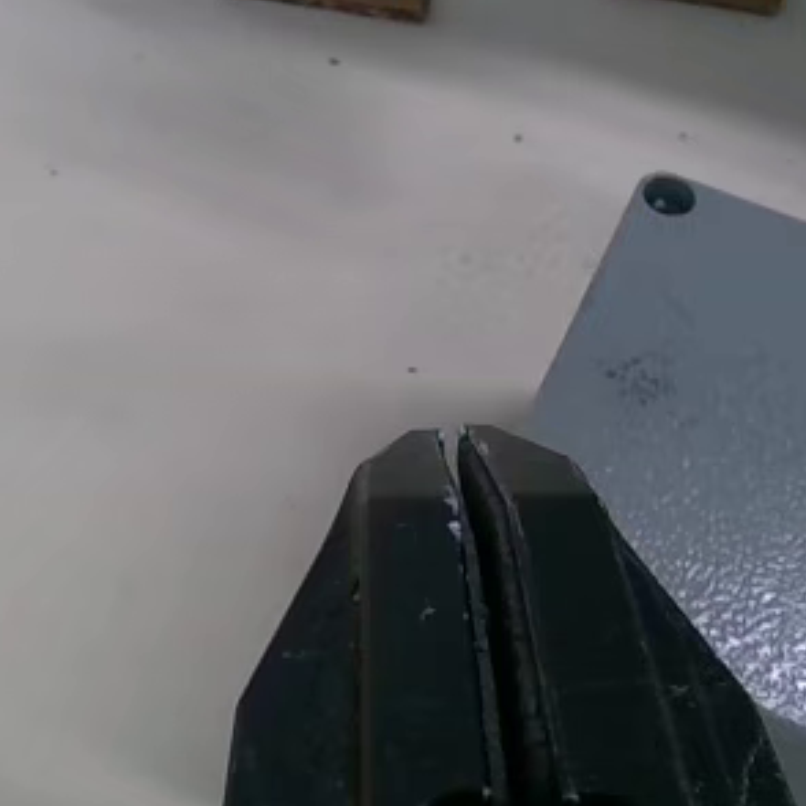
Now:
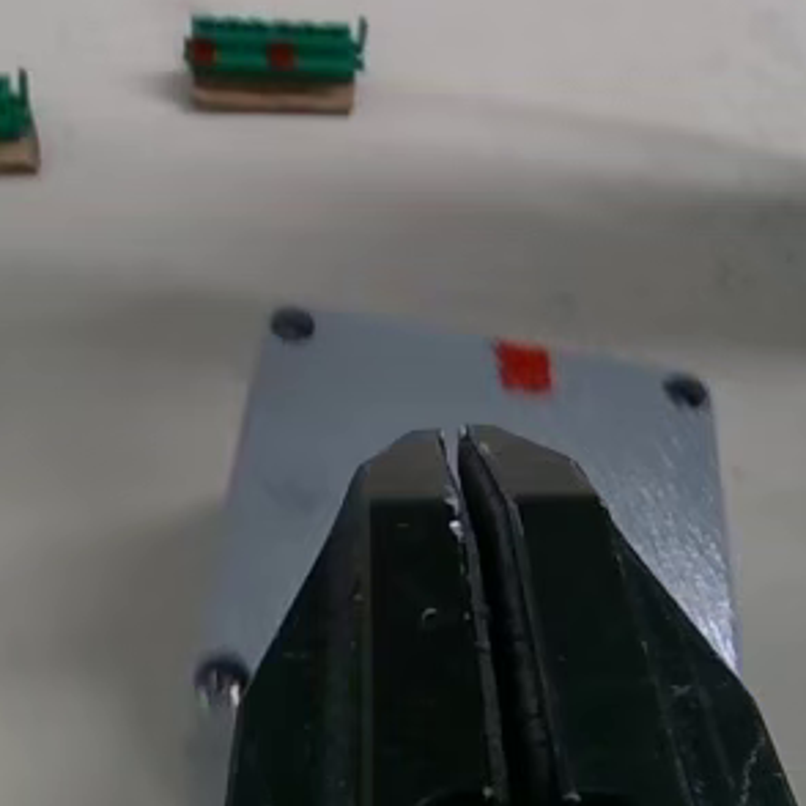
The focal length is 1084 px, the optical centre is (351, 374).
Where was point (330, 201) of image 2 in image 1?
[733, 104]
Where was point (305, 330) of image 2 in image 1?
[683, 206]
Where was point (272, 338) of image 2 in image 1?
[642, 207]
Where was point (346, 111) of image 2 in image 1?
[773, 12]
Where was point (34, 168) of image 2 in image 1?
[421, 17]
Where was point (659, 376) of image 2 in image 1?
out of view
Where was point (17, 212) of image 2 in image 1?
[396, 57]
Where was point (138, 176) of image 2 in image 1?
[527, 43]
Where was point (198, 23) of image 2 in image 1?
out of view
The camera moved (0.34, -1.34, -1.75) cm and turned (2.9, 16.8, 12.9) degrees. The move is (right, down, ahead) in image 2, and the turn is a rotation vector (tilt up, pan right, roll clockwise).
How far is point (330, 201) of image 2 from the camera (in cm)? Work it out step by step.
Match in image 1: (733, 104)
Lens distortion: small
With the camera's turn undone = (733, 104) rotated by (-2.9, -16.8, -12.9) degrees = (342, 134)
Disparity in y = 134 − 201 = -67 px
Pixels from centre = 134 − 374 = -240 px
Depth = (focal length × move down − pixels from centre × move ahead) / disparity = (1084 × (-1.34) − (-240) × (-1.75)) / (-67) = (-1452.56 − 420) / (-67) = -1872.56 / (-67) = 27.9 cm
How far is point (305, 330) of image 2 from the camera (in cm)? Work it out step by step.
Match in image 1: (683, 206)
Lens distortion: small
With the camera's turn undone = (683, 206) rotated by (-2.9, -16.8, -12.9) degrees = (319, 235)
Disparity in y = 235 − 330 = -95 px
Pixels from centre = 235 − 374 = -139 px
Depth = (focal length × move down − pixels from centre × move ahead) / disparity = (1084 × (-1.34) − (-139) × (-1.75)) / (-95) = (-1452.56 − 243.25) / (-95) = -1695.81 / (-95) = 17.9 cm
